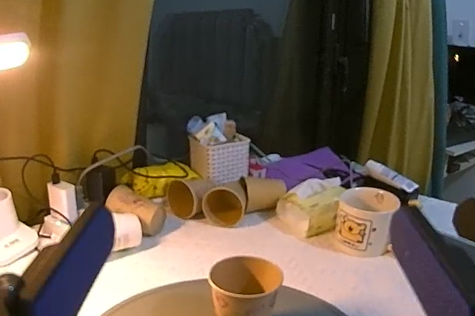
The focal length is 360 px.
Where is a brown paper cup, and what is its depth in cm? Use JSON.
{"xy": [223, 204], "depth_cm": 62.1}
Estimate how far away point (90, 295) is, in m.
0.38
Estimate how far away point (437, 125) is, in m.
1.23
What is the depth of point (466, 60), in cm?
177.3
